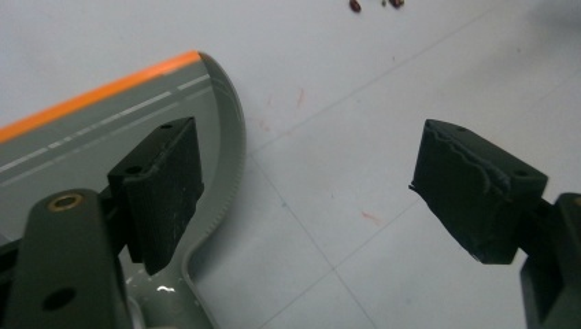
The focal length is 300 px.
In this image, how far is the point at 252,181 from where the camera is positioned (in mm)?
198

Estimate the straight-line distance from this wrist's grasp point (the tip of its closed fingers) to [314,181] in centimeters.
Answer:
9.5

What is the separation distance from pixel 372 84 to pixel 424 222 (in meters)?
0.113

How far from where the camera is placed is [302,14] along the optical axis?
26.3cm

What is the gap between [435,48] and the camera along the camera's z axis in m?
0.258

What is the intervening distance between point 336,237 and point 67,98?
0.213m

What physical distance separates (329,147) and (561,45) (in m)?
0.245

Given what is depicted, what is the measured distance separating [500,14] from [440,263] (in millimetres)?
251

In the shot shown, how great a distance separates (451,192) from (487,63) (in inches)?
8.96

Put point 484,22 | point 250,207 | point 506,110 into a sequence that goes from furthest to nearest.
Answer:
point 484,22
point 506,110
point 250,207

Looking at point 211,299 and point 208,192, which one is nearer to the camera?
point 211,299

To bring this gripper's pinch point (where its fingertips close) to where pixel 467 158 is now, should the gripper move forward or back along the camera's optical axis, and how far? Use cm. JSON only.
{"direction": "back", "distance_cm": 2.6}

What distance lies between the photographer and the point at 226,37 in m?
0.246

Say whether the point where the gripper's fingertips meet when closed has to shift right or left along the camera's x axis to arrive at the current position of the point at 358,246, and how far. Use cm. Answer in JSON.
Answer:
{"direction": "right", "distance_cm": 3.7}

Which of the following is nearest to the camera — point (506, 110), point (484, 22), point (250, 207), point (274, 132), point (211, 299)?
point (211, 299)

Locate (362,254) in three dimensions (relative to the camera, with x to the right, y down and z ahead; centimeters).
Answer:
(4.4, 5.5, 18.4)

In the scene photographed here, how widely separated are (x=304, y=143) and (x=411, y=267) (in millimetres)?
106

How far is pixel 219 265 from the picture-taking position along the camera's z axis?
0.576 feet

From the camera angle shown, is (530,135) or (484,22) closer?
(530,135)

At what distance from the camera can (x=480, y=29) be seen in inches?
10.68

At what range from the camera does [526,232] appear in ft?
0.233

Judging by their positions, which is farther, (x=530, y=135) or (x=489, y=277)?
(x=530, y=135)

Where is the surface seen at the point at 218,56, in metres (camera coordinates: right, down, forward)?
(-0.058, -0.087, 0.238)

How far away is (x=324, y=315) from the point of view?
168 mm

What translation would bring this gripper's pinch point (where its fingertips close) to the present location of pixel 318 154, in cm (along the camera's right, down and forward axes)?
(1.5, -0.3, 10.2)

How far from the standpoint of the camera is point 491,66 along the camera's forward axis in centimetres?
25.4

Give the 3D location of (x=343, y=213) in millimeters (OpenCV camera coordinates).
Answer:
(34, 31, 194)
